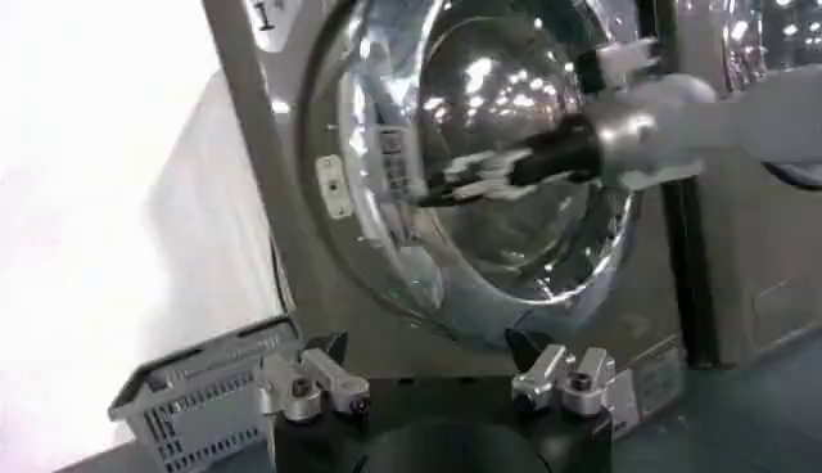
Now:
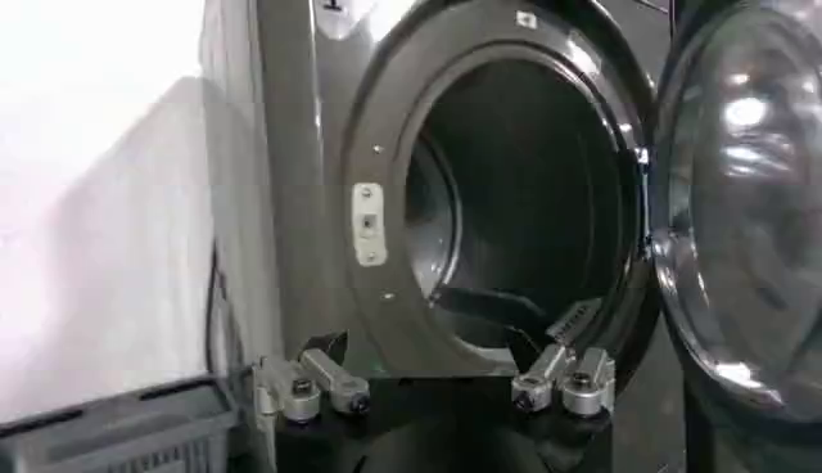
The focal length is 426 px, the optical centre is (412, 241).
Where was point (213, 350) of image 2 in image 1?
[285, 293]
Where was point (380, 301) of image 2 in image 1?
[354, 243]
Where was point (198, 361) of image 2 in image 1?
[275, 304]
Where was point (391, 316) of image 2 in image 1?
[364, 253]
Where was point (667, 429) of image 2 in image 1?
[658, 317]
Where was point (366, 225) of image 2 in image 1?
[332, 188]
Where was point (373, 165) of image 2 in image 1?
[327, 140]
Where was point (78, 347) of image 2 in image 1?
[189, 302]
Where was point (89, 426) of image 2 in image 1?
[207, 357]
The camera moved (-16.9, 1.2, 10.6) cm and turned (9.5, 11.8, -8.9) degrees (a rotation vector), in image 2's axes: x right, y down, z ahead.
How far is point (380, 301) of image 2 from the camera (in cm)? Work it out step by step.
In image 1: (354, 243)
Lens distortion: small
With the camera's turn undone = (354, 243) rotated by (-9.5, -11.8, 8.9) degrees = (254, 299)
Disparity in x = 254 − 380 = -126 px
Pixels from centre = 254 − 412 = -158 px
Depth = (focal length × move right − pixels from centre × move ahead) ÷ disparity = (426 × (-16.9) − (-158) × 10.6) ÷ (-126) = (-7199.4 − (-1674.8)) ÷ (-126) = -5524.6 ÷ (-126) = 43.8 cm
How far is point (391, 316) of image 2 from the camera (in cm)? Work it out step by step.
In image 1: (364, 253)
Lens distortion: small
With the camera's turn undone = (364, 253) rotated by (-9.5, -11.8, 8.9) degrees = (263, 312)
Disparity in x = 263 − 391 = -128 px
Pixels from centre = 263 − 412 = -149 px
Depth = (focal length × move right − pixels from centre × move ahead) ÷ disparity = (426 × (-16.9) − (-149) × 10.6) ÷ (-128) = (-7199.4 − (-1579.4)) ÷ (-128) = -5620 ÷ (-128) = 43.9 cm
